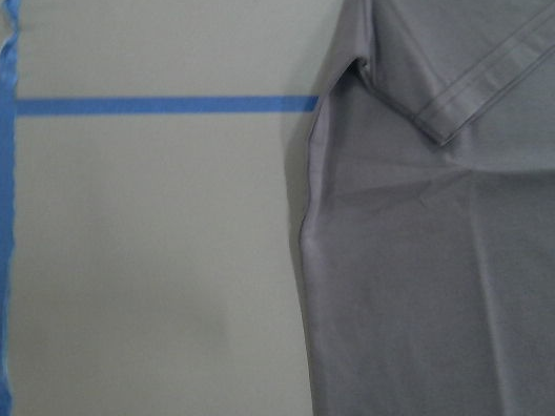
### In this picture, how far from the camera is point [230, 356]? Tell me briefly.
In camera coordinates, point [230, 356] has a depth of 24.7 centimetres.

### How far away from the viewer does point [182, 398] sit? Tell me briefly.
Along the camera's viewing axis, point [182, 398] is 24.0 centimetres out.

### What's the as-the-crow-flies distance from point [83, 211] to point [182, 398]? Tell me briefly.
The segment joining point [83, 211] and point [182, 398] has a length of 10.6 centimetres.

